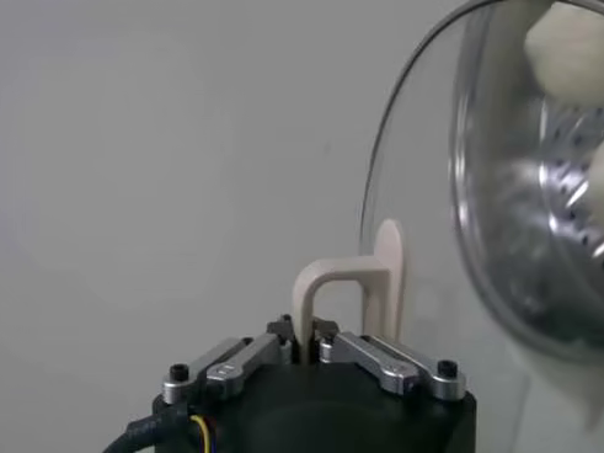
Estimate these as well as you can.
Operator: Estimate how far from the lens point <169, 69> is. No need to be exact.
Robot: 52 centimetres
